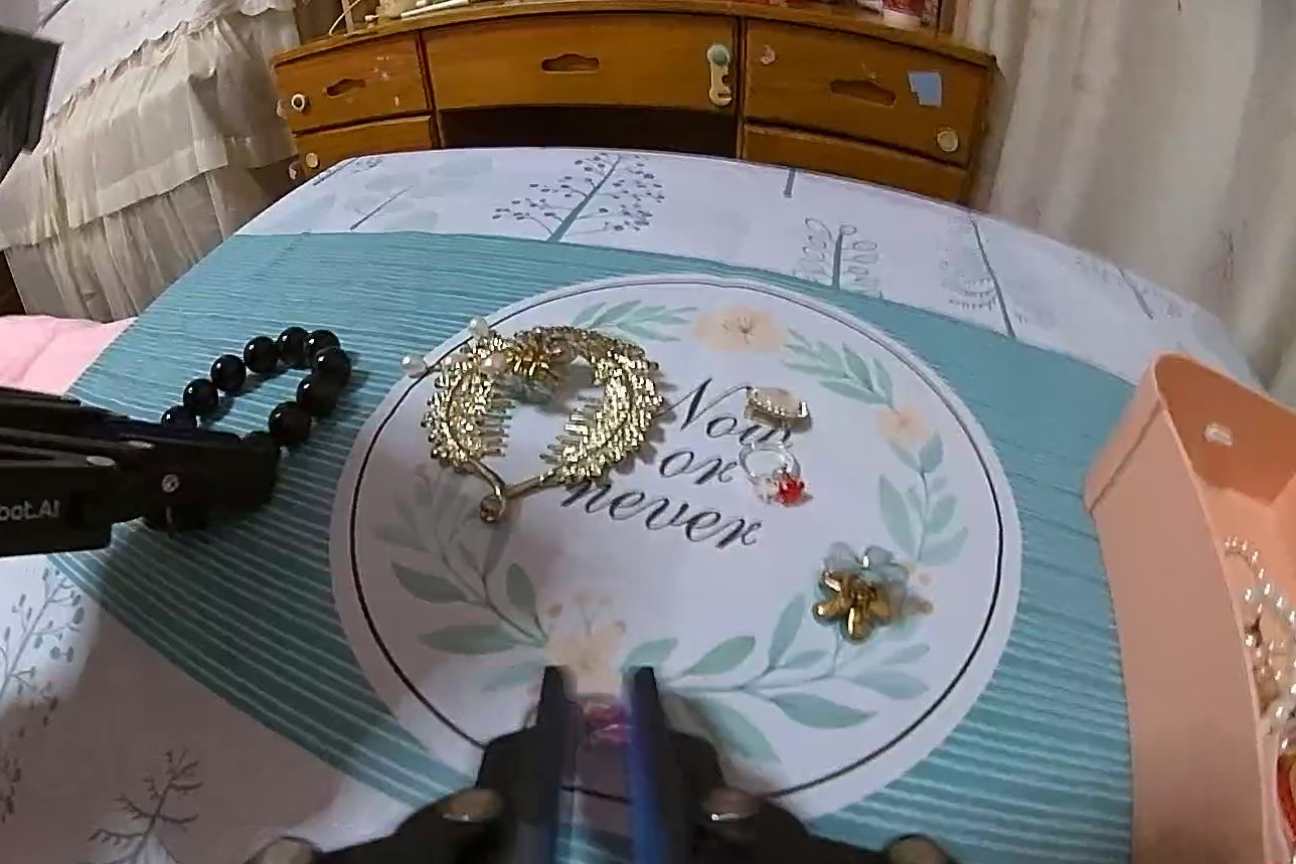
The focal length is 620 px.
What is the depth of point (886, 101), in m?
0.61
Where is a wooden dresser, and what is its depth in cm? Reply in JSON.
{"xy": [622, 81], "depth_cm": 71.7}
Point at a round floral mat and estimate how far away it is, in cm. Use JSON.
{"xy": [946, 476], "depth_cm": 16.4}
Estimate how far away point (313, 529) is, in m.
0.17
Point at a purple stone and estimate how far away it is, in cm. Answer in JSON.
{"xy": [603, 722], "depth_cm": 12.8}
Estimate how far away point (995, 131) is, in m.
0.56
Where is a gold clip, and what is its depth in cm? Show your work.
Location: (778, 404)
Edges: (745, 396), (810, 418)
Size in pixels = √((810 − 745)² + (418 − 396)²) = 69 px
Real size ≈ 2.1 cm
Depth = focal length × real size ÷ size in pixels = 620 × 2.1 ÷ 69 = 18.9 cm
